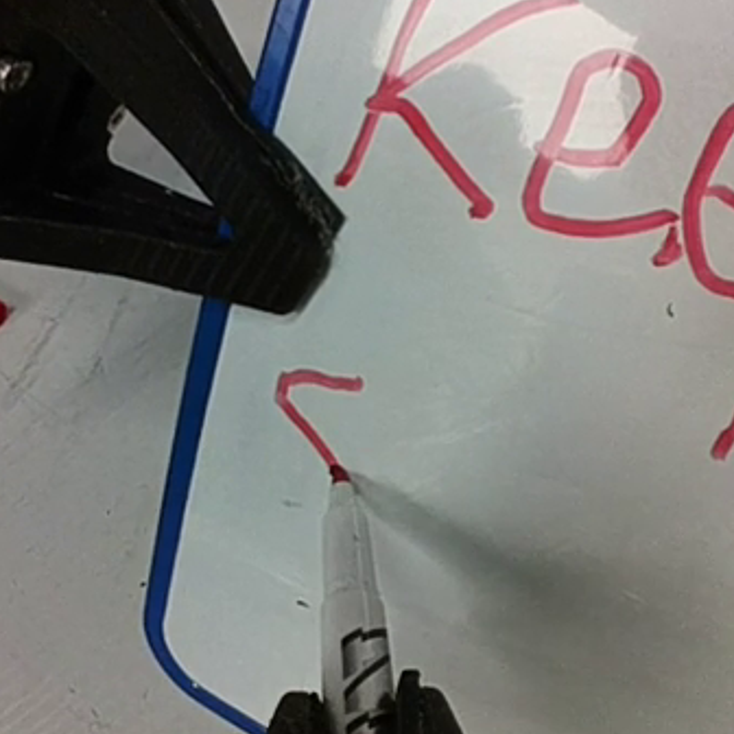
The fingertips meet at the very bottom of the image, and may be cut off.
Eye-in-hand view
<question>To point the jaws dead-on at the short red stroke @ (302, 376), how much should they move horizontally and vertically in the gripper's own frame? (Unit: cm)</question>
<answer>Left by 1.2 cm, up by 2.3 cm.</answer>
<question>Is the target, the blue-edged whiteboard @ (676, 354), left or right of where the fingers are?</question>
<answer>Right.</answer>
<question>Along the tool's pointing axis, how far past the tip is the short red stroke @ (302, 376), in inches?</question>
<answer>2.3 in.</answer>
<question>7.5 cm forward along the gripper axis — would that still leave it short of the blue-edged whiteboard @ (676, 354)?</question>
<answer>Nope.</answer>
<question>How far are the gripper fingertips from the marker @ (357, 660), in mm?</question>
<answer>11 mm.</answer>
